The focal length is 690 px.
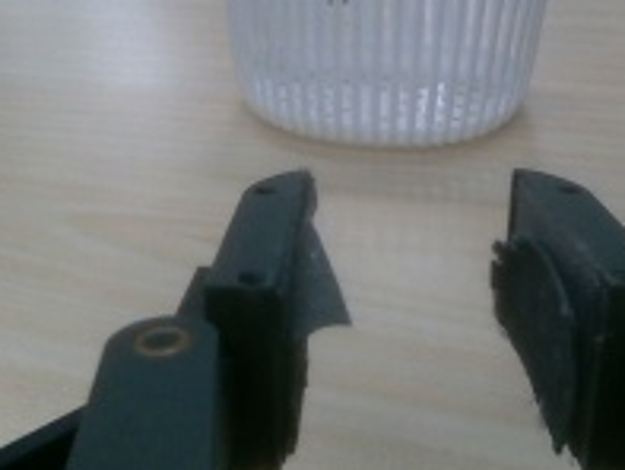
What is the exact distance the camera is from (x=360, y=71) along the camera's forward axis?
249mm

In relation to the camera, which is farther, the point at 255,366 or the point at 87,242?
the point at 87,242

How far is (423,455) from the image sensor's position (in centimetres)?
16.3

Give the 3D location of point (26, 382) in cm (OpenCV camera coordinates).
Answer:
(-7.4, 3.8, 18.7)

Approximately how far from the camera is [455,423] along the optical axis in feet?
0.555

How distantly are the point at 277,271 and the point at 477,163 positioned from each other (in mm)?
201

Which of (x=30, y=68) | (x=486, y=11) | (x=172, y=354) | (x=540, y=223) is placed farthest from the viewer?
(x=30, y=68)

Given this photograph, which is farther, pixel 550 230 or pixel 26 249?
pixel 26 249

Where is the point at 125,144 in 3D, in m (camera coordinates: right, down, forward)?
(-0.077, -0.038, 0.288)

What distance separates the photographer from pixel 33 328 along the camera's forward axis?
0.664 feet

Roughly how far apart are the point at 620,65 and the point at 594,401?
304 mm

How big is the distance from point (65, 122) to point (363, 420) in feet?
0.670

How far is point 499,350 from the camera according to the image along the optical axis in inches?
7.35

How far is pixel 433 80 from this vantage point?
244 millimetres

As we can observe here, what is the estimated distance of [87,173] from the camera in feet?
0.887

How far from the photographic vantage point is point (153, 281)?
216mm

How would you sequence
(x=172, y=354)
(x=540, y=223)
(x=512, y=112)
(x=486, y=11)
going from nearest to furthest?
(x=172, y=354) → (x=540, y=223) → (x=486, y=11) → (x=512, y=112)

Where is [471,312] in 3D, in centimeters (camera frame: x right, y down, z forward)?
(4.6, 2.2, 19.9)

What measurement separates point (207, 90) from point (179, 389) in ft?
0.908

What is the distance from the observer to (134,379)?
0.217 ft

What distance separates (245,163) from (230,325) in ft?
0.655

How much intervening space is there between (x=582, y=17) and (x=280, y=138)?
0.217 m
